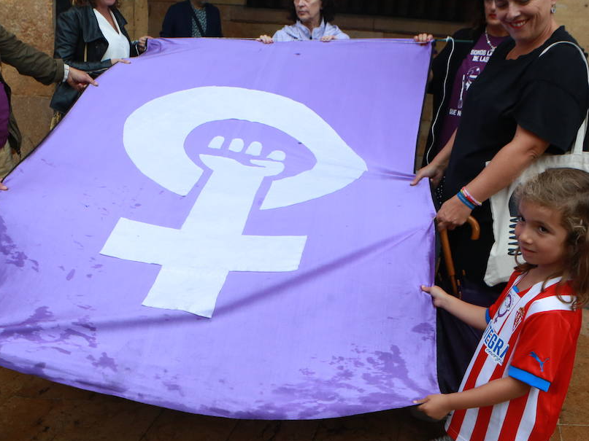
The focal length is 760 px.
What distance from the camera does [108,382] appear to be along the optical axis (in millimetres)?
2291

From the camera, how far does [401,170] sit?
2969mm

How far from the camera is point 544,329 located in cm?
198

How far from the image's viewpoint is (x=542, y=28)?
253 centimetres

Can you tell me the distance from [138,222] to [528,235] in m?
1.36

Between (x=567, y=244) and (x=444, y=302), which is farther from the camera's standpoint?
(x=444, y=302)

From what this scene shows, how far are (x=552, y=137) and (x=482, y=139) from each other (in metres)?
0.28

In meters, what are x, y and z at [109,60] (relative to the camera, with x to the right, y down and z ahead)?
(-0.95, -0.82, 3.86)

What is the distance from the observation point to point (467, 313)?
2393 mm

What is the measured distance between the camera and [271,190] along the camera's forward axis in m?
2.88

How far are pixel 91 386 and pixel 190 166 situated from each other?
3.29 ft

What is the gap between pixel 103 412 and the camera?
125 inches

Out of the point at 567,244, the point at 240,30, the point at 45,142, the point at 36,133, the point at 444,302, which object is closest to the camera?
the point at 567,244

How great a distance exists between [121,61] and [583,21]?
103 inches

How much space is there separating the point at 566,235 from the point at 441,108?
5.31ft

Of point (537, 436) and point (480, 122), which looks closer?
point (537, 436)

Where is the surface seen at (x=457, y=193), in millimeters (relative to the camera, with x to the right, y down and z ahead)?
(556, -92, 2669)

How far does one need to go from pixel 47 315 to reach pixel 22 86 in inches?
121

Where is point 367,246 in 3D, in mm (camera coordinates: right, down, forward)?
(246, 90, 2628)

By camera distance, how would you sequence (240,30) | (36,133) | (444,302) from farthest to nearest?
1. (240,30)
2. (36,133)
3. (444,302)

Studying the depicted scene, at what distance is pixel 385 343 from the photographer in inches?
94.4

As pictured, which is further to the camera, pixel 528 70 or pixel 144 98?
pixel 144 98

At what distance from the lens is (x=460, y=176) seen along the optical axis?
2.77 metres
